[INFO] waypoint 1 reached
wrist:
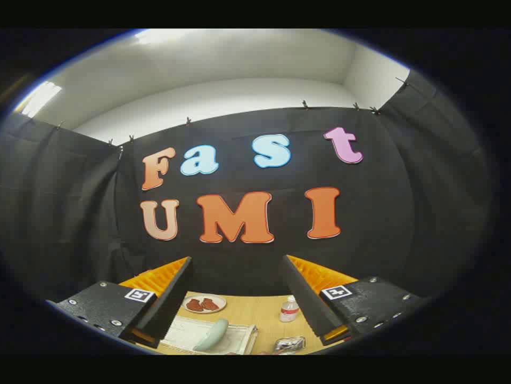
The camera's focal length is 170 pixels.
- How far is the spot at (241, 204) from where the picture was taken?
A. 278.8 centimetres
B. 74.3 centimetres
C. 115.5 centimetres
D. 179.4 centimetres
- B
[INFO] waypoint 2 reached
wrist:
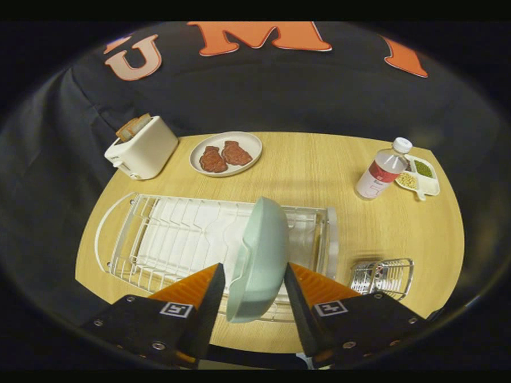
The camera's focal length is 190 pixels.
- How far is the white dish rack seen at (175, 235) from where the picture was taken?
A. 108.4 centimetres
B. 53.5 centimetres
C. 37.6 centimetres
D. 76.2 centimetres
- C
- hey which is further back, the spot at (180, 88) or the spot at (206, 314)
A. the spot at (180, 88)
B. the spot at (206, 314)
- A
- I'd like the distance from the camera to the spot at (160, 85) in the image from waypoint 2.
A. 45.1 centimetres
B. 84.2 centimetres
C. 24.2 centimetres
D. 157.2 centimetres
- A
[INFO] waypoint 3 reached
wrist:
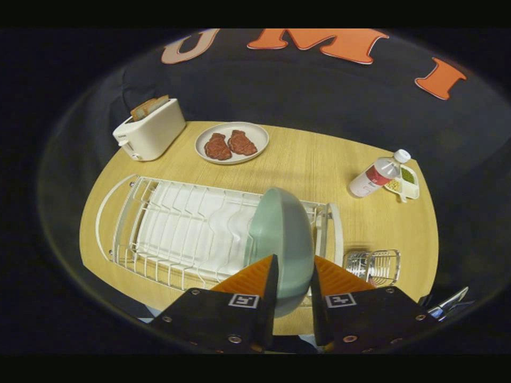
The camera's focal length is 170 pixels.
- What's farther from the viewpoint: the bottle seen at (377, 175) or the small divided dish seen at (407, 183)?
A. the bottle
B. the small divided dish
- B
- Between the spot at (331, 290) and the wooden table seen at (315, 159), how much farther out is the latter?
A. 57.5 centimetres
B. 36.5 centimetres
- B
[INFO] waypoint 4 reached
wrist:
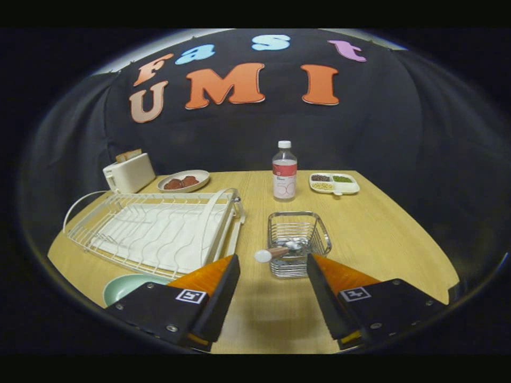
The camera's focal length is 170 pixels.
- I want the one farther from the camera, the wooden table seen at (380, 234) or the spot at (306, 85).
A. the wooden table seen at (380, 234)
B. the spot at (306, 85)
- B
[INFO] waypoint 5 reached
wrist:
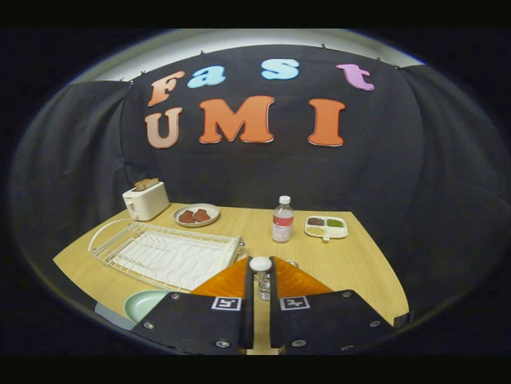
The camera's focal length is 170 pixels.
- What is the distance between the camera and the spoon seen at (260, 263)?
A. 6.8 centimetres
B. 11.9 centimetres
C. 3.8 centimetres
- B
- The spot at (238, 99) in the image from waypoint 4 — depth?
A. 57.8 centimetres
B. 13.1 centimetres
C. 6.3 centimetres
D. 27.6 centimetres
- A
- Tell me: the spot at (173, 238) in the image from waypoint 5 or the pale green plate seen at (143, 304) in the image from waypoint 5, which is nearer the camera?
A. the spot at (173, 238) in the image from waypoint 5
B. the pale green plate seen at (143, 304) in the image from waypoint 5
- B
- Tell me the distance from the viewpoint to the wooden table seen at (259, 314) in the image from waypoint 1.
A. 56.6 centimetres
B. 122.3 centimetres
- A
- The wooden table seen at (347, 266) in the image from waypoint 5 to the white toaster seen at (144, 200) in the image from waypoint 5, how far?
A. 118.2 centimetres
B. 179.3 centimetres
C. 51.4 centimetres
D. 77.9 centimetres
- D
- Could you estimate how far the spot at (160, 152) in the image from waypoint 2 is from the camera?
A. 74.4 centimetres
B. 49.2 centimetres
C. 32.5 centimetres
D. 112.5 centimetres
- B
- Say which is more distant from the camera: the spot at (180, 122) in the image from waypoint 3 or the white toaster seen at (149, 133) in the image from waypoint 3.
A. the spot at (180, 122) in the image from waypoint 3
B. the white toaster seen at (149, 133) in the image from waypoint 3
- A
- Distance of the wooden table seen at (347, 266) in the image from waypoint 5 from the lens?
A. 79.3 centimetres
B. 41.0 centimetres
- B
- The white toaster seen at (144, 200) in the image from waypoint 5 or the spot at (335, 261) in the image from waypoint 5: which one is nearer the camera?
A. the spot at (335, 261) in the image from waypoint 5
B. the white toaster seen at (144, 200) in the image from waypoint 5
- A
